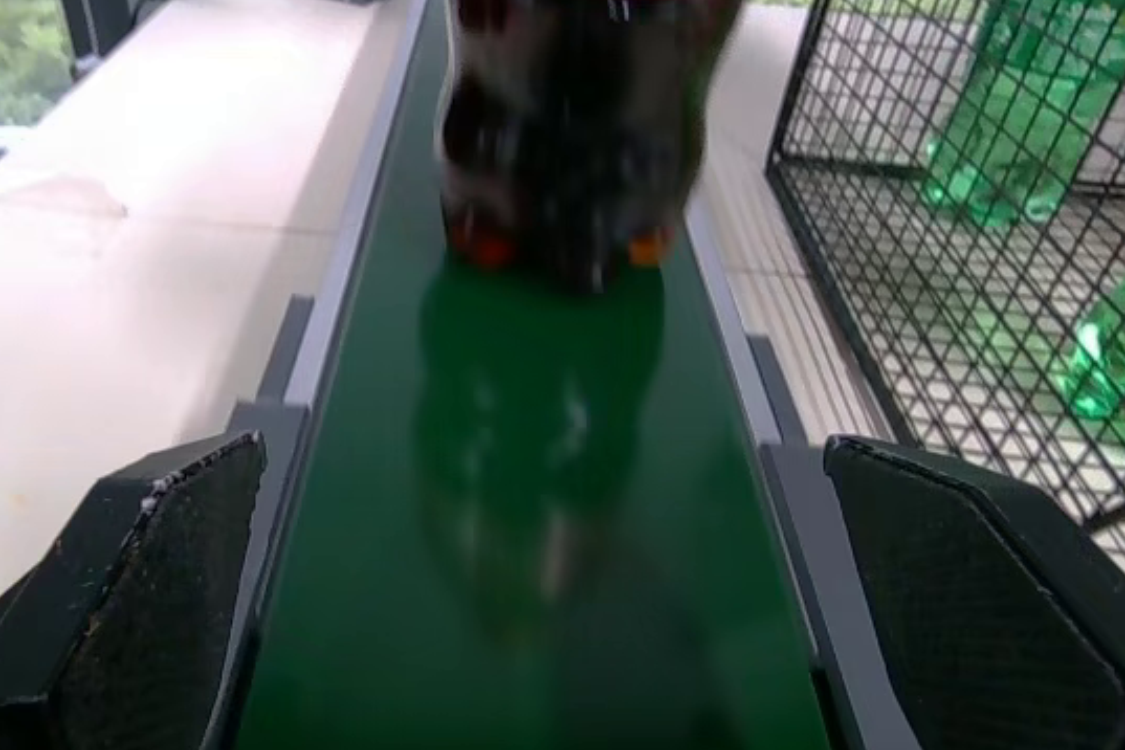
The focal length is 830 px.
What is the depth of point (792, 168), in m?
0.394
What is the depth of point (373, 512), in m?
0.135
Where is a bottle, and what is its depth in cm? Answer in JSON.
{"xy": [579, 124], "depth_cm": 17.5}
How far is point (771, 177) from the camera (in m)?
0.389
